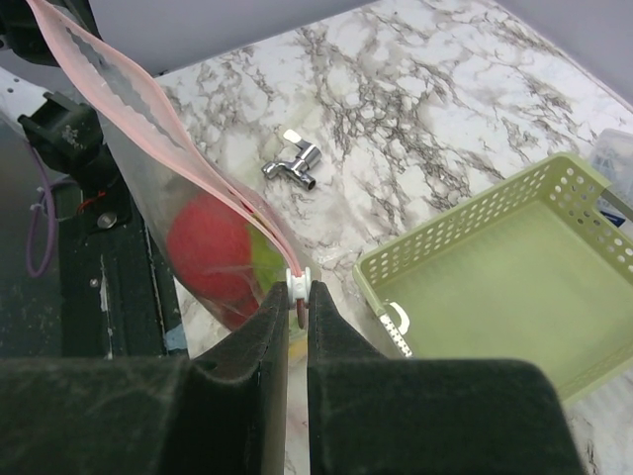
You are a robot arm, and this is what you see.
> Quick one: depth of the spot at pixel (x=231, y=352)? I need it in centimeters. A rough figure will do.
roughly 8 centimeters
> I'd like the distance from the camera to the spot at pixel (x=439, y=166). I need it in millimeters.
roughly 561 millimeters
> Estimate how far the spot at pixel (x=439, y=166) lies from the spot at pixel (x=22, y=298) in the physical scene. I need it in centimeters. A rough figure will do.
roughly 62 centimeters
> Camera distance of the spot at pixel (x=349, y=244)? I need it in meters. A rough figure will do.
roughly 0.51 meters
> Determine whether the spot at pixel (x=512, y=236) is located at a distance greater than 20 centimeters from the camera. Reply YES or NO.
YES
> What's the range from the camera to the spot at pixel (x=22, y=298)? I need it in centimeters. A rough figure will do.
roughly 53 centimeters
